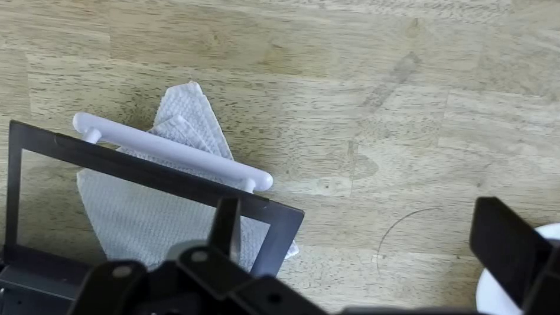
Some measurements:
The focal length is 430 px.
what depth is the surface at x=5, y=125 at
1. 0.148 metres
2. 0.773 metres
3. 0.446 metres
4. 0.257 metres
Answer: 3
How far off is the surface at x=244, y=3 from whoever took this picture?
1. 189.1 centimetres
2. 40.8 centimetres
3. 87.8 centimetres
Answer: 2
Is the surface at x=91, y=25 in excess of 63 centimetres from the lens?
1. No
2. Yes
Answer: 1
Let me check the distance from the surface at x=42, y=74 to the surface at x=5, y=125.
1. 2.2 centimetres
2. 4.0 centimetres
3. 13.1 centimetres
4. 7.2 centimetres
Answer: 4
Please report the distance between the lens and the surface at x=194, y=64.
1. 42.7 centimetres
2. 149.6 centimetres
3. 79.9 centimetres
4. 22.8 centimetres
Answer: 1
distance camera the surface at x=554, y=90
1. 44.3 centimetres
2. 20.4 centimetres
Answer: 1
